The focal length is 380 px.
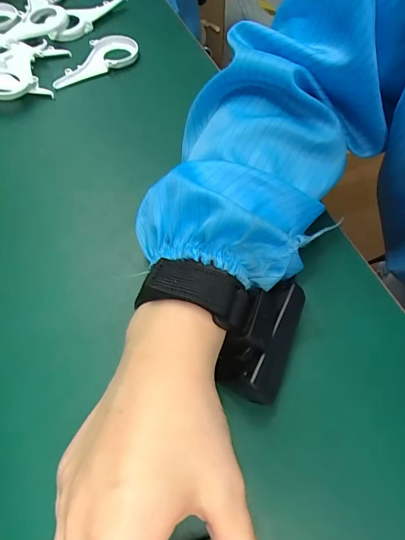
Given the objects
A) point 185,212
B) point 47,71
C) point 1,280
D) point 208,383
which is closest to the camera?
point 208,383

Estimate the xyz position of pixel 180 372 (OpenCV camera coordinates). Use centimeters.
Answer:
(-1.1, 4.8, 17.7)

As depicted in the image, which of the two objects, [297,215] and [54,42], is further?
[54,42]

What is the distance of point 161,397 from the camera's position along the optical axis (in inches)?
6.66

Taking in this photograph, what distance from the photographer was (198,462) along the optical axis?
0.162 m

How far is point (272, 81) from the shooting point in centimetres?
23.5

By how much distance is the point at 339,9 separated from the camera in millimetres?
206

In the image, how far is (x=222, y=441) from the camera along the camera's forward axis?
17.4 centimetres

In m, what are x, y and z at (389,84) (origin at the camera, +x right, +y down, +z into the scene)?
(0.114, -0.113, 0.229)

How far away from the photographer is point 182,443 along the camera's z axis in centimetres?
16.2

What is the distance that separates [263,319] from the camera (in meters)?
0.205

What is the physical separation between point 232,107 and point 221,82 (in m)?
0.020

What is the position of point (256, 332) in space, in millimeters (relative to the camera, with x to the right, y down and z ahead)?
(29, 33, 198)

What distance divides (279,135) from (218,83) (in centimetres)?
5.9

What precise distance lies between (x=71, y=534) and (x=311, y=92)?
258 millimetres

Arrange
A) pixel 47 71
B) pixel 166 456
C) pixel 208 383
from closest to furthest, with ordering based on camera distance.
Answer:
1. pixel 166 456
2. pixel 208 383
3. pixel 47 71

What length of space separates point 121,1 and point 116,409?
45.0cm

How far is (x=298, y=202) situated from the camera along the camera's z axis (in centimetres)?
22.8

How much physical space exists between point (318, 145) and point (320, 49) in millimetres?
54

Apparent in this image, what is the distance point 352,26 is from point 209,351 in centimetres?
18.5

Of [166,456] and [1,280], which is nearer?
[166,456]

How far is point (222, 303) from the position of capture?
191 millimetres

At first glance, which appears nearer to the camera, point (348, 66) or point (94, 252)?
point (348, 66)
